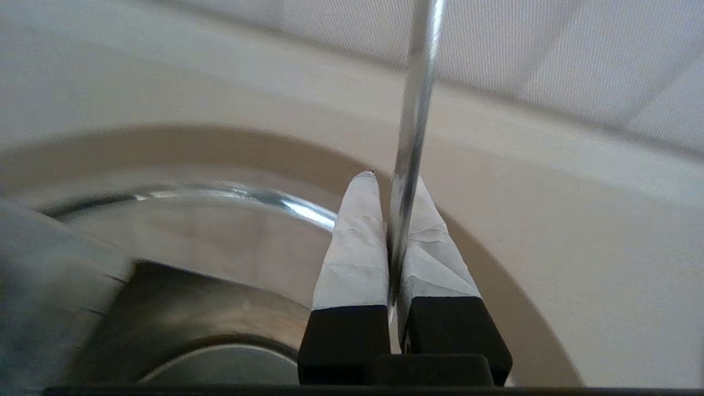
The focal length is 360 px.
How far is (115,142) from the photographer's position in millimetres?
196

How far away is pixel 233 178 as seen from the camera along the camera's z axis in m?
0.19
